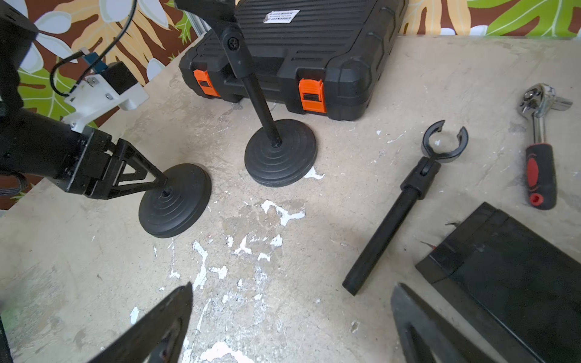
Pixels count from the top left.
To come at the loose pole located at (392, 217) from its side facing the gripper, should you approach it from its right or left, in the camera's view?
Left
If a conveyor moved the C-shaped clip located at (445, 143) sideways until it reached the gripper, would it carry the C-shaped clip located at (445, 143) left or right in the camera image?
Left
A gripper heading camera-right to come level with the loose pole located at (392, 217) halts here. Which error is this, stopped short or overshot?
Stopped short
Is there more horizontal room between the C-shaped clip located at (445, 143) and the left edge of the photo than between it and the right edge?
Yes
